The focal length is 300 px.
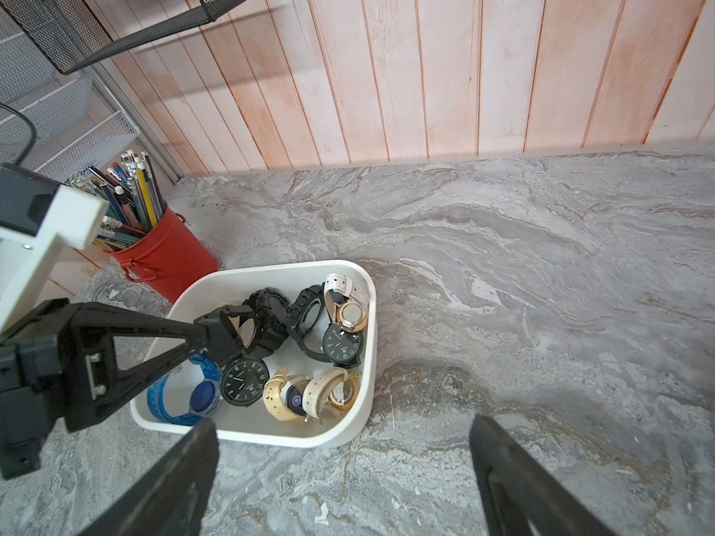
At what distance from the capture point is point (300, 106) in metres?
0.52

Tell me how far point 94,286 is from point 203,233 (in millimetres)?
229

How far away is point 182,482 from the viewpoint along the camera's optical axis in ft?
0.25

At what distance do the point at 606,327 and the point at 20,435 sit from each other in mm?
420

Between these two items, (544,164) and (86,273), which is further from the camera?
(86,273)

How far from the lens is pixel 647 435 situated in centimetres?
22.8

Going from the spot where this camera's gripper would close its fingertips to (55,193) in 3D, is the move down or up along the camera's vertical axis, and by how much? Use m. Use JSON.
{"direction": "up", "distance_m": 0.090}

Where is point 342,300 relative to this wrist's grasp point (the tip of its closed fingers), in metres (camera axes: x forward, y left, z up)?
(0.208, 0.013, 0.019)

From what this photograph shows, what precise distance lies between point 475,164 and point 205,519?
0.52 metres

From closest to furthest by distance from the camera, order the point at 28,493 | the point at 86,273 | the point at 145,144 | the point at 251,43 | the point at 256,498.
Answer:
the point at 256,498
the point at 28,493
the point at 251,43
the point at 86,273
the point at 145,144

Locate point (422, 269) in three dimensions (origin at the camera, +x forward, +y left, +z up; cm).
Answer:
(36.7, -7.8, -0.1)

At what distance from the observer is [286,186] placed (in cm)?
57.1

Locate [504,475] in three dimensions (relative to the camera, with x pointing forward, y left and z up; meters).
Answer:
(0.075, -0.036, -0.047)

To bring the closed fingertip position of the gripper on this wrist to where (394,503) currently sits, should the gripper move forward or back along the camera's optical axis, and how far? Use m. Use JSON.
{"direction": "forward", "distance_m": 0.147}

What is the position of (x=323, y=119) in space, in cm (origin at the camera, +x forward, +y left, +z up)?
(52.3, 6.1, 24.3)

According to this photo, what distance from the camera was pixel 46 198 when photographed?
6.56 inches

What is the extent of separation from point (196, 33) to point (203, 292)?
1.381ft

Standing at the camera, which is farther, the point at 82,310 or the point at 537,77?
the point at 537,77

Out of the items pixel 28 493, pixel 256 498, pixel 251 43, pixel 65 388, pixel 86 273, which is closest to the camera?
pixel 65 388

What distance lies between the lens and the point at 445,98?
43.2 cm

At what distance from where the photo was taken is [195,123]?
2.034 feet

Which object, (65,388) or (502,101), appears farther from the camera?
(502,101)

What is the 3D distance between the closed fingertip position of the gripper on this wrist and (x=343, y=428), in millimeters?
139

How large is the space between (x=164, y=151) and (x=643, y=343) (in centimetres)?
88.9

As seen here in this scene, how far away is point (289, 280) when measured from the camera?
0.35 metres

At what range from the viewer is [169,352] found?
223 mm

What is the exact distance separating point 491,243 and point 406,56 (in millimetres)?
267
